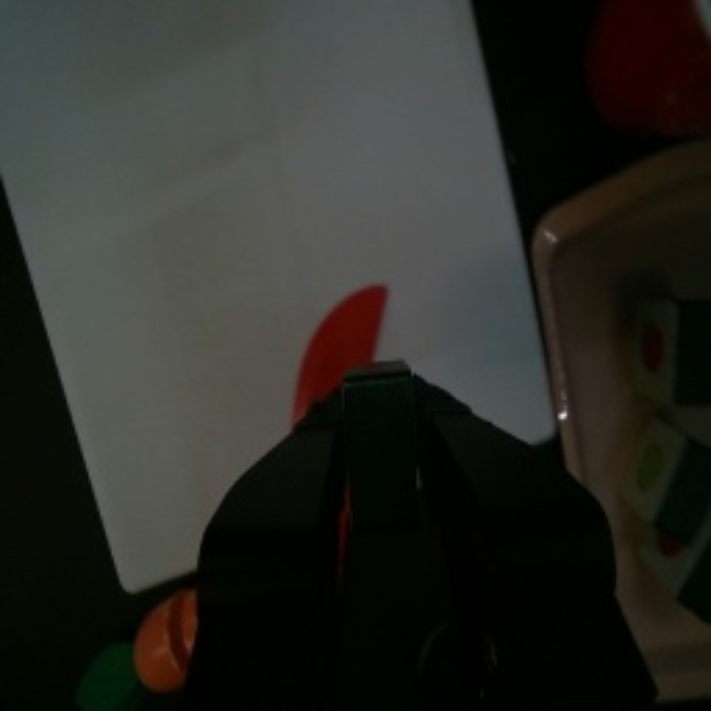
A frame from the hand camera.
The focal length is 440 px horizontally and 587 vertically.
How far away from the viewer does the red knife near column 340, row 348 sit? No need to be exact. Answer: It's about 10 in away.
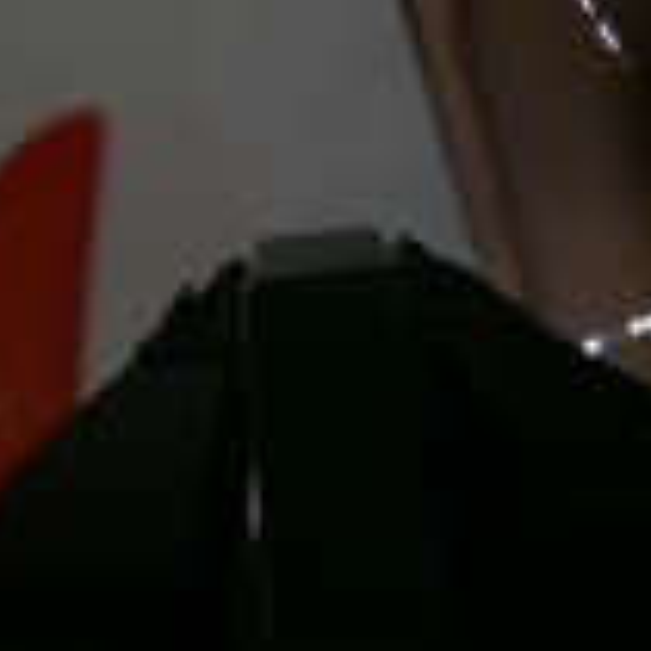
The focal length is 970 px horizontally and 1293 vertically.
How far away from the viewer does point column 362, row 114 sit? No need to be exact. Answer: It's about 9 in away.
